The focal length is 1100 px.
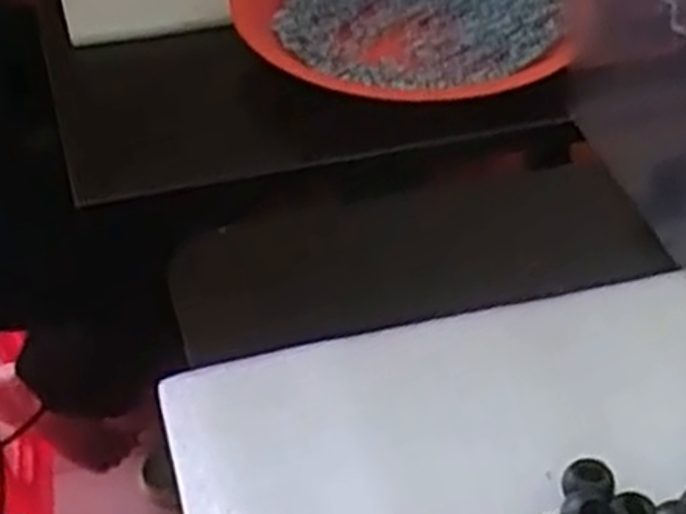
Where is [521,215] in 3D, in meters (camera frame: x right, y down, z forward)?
(0.089, -0.021, 0.546)

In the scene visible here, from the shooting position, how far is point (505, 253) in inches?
21.77

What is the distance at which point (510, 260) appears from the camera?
55.6cm

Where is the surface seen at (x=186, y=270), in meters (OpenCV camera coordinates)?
(-0.073, 0.007, 0.518)

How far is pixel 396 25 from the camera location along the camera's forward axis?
0.612 metres

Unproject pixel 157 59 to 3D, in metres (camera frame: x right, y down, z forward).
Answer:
(-0.106, -0.113, 0.642)

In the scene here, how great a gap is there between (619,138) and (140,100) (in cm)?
27.9

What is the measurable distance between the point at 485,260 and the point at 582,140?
78 millimetres

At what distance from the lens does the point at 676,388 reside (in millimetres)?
402

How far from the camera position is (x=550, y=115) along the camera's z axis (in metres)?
0.552

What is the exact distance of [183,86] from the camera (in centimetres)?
64.7

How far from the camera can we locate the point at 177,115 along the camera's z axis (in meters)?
0.659

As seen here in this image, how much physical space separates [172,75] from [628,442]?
36.8 cm

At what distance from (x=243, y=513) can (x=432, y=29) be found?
0.328 m

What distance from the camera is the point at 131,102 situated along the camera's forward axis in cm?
65.6

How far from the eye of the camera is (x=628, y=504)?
354mm
